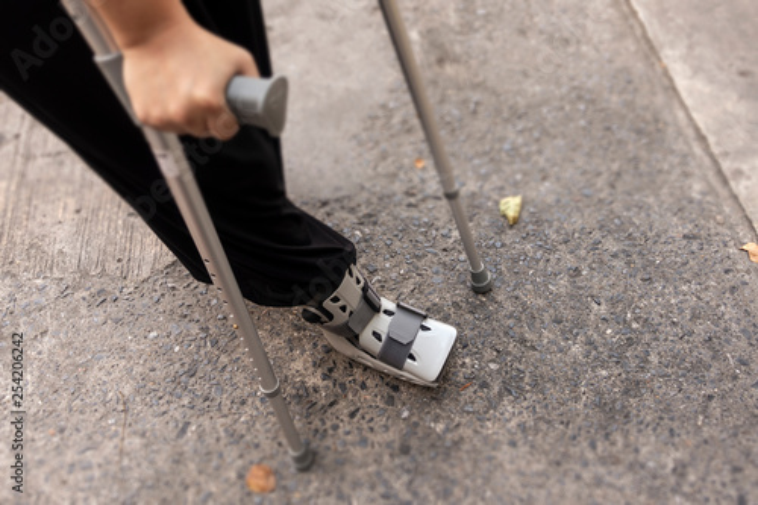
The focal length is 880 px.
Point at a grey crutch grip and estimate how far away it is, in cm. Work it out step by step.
Pixel: (259, 102)
Edges: (229, 85), (285, 117)
Size in the image = sqrt((285 - 229)^2 + (117 - 85)^2) = 64 px
Real size: about 5.4 cm
Distance from the camera = focal length * real size / size in the image = 880 * 5.4 / 64 = 74.2 cm
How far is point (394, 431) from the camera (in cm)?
104.7
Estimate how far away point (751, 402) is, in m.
1.038
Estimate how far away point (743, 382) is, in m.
1.058
